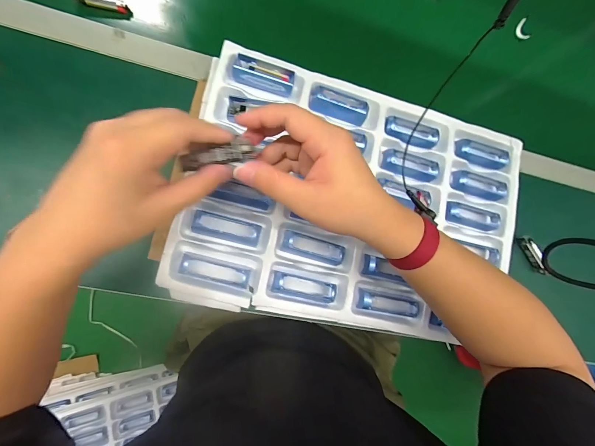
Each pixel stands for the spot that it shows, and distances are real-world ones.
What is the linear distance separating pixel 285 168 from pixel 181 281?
0.17 m

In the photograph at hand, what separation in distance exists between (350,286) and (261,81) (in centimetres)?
28.7

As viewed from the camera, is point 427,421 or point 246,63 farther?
point 427,421

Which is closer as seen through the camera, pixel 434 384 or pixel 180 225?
pixel 180 225

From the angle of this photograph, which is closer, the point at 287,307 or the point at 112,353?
the point at 287,307

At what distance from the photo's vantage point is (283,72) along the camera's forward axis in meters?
0.38

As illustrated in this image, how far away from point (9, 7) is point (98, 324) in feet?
3.24

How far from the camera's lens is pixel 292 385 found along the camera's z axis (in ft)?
1.10

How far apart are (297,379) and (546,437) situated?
23.2cm

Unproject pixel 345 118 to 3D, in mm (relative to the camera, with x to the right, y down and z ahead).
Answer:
(68, -147, 403)

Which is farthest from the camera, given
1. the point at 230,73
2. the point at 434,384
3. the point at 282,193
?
the point at 434,384

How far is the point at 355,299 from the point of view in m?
0.38

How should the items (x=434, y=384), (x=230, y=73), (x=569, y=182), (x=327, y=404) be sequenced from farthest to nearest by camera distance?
(x=434, y=384), (x=569, y=182), (x=230, y=73), (x=327, y=404)

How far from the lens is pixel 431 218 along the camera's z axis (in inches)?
10.54

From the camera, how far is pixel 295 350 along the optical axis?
39.8 cm

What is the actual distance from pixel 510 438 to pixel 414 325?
0.475 ft

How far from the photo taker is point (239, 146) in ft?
0.76

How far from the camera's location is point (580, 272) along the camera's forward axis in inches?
23.70

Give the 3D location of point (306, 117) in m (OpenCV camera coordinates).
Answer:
(0.007, -0.079, 0.215)

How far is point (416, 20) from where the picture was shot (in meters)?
0.54

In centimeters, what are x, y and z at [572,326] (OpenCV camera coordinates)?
(57.6, 21.7, 59.9)

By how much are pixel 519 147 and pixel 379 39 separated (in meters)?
0.35

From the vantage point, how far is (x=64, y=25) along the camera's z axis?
0.37m
